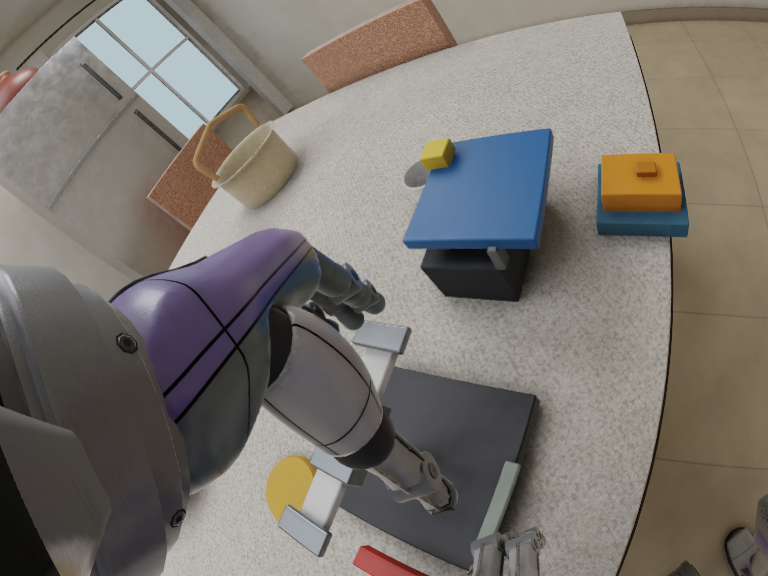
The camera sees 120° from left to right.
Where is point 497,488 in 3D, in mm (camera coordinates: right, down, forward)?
(89, 158, 249)

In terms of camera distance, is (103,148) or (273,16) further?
(273,16)

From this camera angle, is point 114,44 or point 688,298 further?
point 114,44

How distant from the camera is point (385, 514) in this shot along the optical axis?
293 millimetres

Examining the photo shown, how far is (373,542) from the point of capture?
0.303 m

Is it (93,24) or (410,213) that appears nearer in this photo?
(410,213)

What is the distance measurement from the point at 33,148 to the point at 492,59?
6.607 ft

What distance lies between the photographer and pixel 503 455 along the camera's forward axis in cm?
26.9

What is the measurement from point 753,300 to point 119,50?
4.085 m

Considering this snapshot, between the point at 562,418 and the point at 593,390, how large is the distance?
36 millimetres

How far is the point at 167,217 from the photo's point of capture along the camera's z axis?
176.2 cm

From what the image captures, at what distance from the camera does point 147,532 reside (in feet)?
0.115

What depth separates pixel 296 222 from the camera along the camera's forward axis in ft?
2.320

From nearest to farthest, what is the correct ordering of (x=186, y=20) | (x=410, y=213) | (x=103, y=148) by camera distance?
(x=410, y=213), (x=103, y=148), (x=186, y=20)

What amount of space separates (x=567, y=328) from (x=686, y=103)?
163.4 centimetres

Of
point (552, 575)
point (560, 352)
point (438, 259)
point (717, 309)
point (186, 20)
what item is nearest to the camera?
point (552, 575)

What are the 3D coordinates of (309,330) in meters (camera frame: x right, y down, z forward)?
(-0.019, 0.011, 0.091)

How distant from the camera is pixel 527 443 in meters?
0.277

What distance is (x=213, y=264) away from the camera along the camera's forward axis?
85 mm

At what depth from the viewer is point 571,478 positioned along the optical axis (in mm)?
244

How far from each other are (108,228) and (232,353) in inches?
79.71

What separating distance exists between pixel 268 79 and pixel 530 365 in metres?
3.857

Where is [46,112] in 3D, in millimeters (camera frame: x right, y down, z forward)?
(-1695, -881, 1127)
